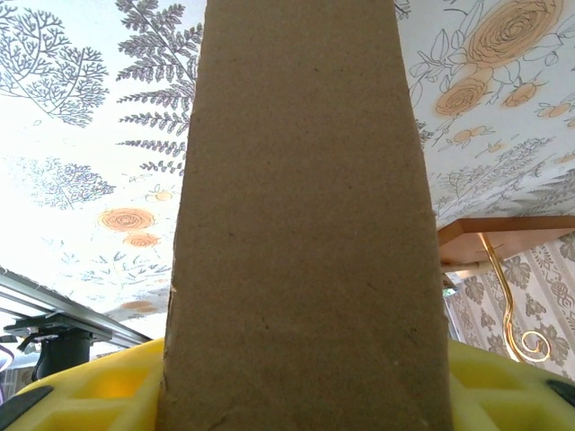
The distance from the camera to the surface at (234, 417) is 57 mm.
The surface at (146, 269) is at a depth of 351 mm.
From the viewpoint of this photo, the surface at (218, 239) is 64 mm away.
Between the surface at (545, 406) and the surface at (451, 181), the one closer to the camera is the surface at (545, 406).
